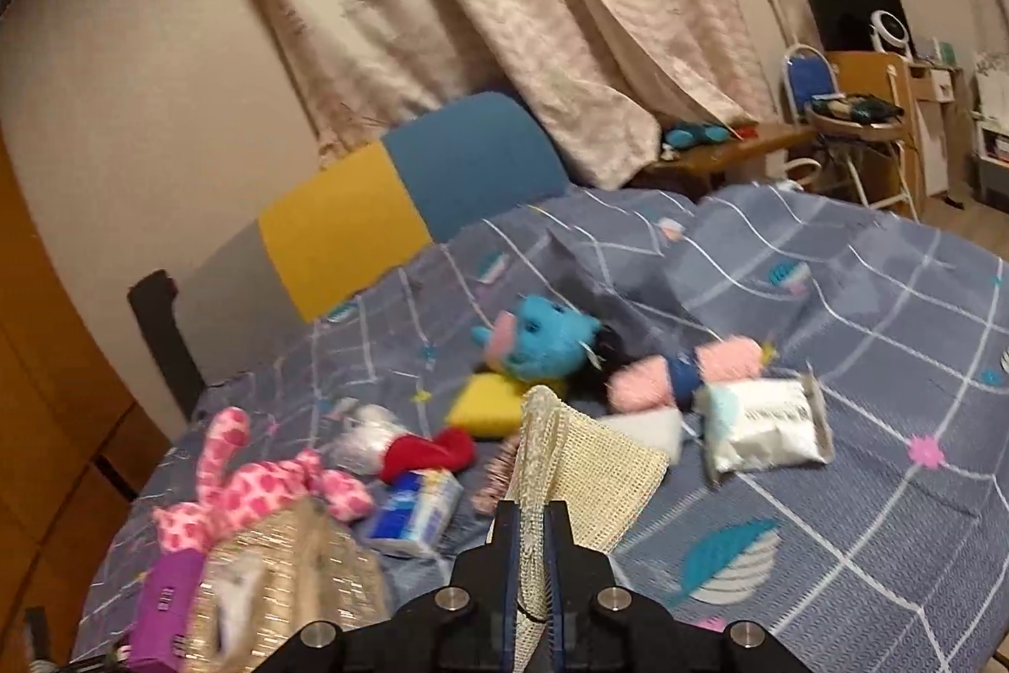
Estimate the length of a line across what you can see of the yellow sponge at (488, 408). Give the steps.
True span ≈ 6.7 cm
Edge pixels: (476, 438), (503, 374)
Span in pixels = √((503 - 476)² + (438 - 374)²) = 69 px
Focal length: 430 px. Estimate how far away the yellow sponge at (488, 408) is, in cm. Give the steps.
Distance from the camera = focal length · true span / span in pixels = 430 · 6.7 / 69 = 41.8 cm
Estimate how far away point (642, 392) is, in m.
0.317
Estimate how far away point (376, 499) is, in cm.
37.2
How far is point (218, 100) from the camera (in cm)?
79.6
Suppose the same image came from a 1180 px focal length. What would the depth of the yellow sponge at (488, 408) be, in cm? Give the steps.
Distance from the camera = focal length · true span / span in pixels = 1180 · 6.7 / 69 = 114.6 cm
